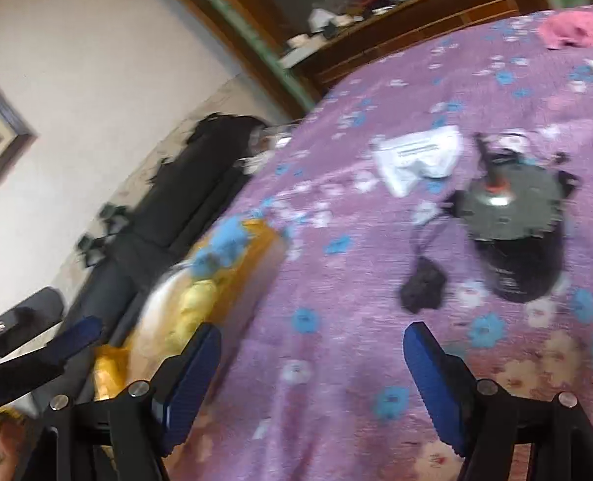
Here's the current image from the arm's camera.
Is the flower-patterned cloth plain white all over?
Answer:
No, it is mostly purple.
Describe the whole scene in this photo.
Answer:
The tilted view shows a purple bedspread or cloth with a blue and pale flower pattern, with a dark round container and a small white packet lying on it. To the left is an open box holding blue and yellow items, with a large black item behind it. Dark gripper parts show along the left and bottom edges.
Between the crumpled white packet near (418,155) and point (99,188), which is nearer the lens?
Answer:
the crumpled white packet near (418,155)
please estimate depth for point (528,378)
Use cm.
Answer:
10 centimeters
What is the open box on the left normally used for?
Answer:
A box like that is normally used for holding or storing things.
